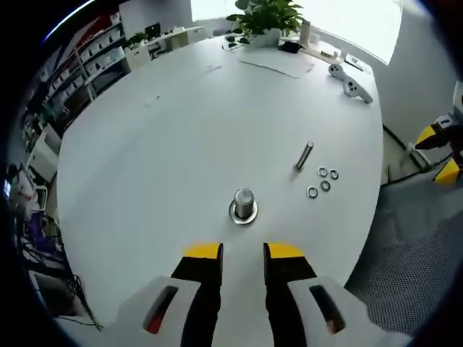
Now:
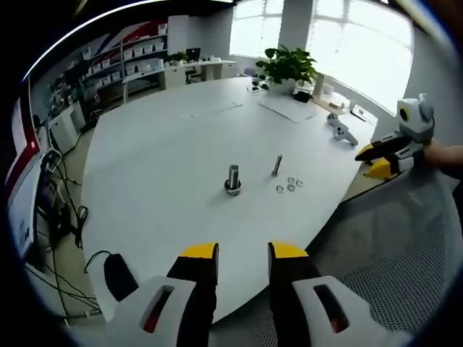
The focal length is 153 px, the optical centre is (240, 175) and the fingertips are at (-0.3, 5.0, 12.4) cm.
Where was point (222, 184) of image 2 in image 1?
[226, 211]
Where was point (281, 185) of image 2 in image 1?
[312, 185]
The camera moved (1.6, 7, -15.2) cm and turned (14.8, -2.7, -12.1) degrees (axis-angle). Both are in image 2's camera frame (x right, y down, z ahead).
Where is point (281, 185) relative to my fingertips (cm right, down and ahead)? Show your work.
Same point in image 1: (312, 185)
Lens distortion: small
Corrected for the turn = (312, 185) rotated by (-14.8, 2.7, 12.1) degrees = (318, 244)
Disparity in y = 244 - 185 = 59 px
Pixels from centre = 244 - 175 = 69 px
Depth = (focal length * move down - pixels from centre * move ahead) / disparity = (153 * 7 - 69 * (-15.2)) / 59 = (1071 - (-1048.8)) / 59 = 2119.8 / 59 = 35.9 cm
Right of the camera = (x - centre x) * depth / focal length = (281 - 240) * 35.9 / 153 = 9.6 cm
Down from the camera = (y - centre y) * depth / focal length = (185 - 175) * 35.9 / 153 = 2.3 cm
Offset = (right, down, depth) - fingertips = (9.6, 2.3, 35.9) - (-0.3, 5.0, 12.4) = (9.9, -2.7, 23.5) cm
Between the fingers? no
